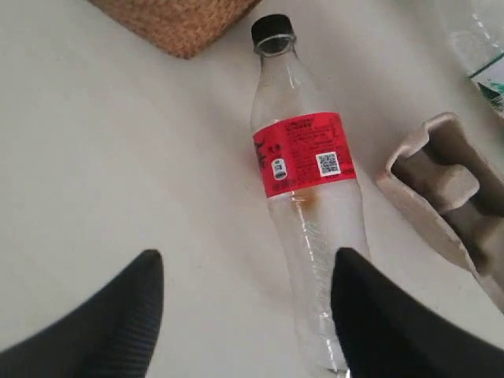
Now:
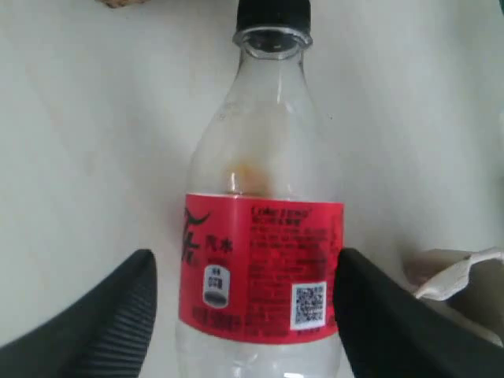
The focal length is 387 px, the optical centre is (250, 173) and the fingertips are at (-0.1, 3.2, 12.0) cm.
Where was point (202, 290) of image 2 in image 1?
[273, 174]
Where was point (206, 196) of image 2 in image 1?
[262, 129]
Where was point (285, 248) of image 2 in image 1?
[307, 138]
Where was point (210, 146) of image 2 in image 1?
[257, 108]
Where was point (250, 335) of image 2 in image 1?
[301, 184]
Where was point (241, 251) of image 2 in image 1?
[285, 147]
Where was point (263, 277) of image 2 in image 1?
[300, 155]
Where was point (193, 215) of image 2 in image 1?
[258, 142]
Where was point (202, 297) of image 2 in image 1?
[274, 177]
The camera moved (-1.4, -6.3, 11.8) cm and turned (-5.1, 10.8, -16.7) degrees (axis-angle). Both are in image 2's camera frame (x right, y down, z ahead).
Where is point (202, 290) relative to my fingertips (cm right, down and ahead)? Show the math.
In image 1: (273, 174)
Lens distortion: small
Without the rotation = (273, 174) rotated by (5.1, -10.8, 16.7) degrees = (204, 136)
Shift in y = 136 - 290 = -154 px
Pixels from centre = 136 - 173 = -37 px
Depth = (focal length * move down - pixels from centre * move ahead) / shift = (387 * (-6.3) - (-37) * 11.8) / (-154) = (-2438.1 - (-436.6)) / (-154) = -2001.5 / (-154) = 13.0 cm
Right of the camera = (x - centre x) * depth / focal length = (202 - 250) * 13.0 / 387 = -1.6 cm
Down from the camera = (y - centre y) * depth / focal length = (290 - 173) * 13.0 / 387 = 3.9 cm
From the fingertips = (right, down, depth) - fingertips = (-1.6, 3.9, 13.0) - (-0.1, 3.2, 12.0) = (-1.5, 0.7, 1.0) cm
Would closing now pinch that exact spot? maybe
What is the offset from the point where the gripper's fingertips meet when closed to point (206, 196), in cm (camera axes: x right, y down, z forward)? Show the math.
In image 1: (262, 129)
Lens distortion: small
Without the rotation = (262, 129) rotated by (5.1, -10.8, 16.7) degrees = (207, 88)
Shift in y = 88 - 196 = -108 px
Pixels from centre = 88 - 173 = -85 px
Depth = (focal length * move down - pixels from centre * move ahead) / shift = (387 * (-6.3) - (-85) * 11.8) / (-108) = (-2438.1 - (-1003)) / (-108) = -1435.1 / (-108) = 13.3 cm
Right of the camera = (x - centre x) * depth / focal length = (206 - 250) * 13.3 / 387 = -1.5 cm
Down from the camera = (y - centre y) * depth / focal length = (196 - 173) * 13.3 / 387 = 0.8 cm
From the fingertips = (right, down, depth) - fingertips = (-1.5, 0.8, 13.3) - (-0.1, 3.2, 12.0) = (-1.4, -2.4, 1.3) cm
Would closing now pinch that exact spot? no
